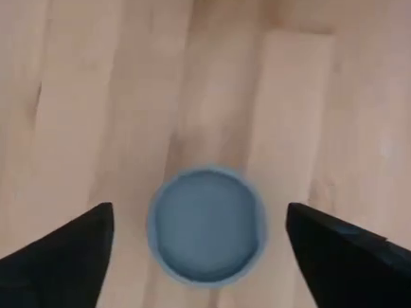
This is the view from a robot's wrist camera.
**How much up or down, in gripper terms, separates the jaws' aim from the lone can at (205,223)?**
In the end effector frame, the vertical misalignment between the approach axis and the lone can at (205,223) is 30 mm down.

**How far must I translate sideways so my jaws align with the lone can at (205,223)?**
To line the gripper up with the lone can at (205,223), it needs to move 5 mm to the right.

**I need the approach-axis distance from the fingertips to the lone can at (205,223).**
Along the tool axis, the lone can at (205,223) sits beyond the tool tip by 41 mm.

